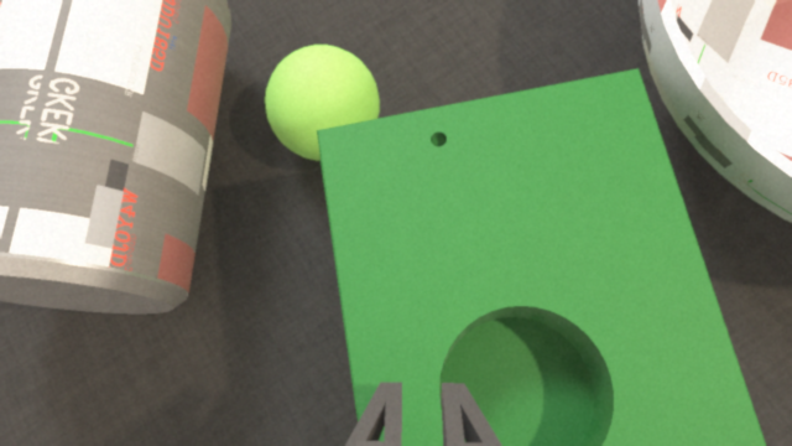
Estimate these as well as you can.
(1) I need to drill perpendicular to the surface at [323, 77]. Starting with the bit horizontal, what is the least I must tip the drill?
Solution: ~79°.
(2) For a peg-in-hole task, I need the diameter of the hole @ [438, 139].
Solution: ~0.004 meters.
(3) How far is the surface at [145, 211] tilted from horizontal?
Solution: ~62°.
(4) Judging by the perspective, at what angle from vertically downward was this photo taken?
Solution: ~18°.
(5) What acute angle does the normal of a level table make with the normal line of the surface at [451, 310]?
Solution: ~0°.
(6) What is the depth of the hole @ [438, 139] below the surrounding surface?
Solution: ~0.003 meters.
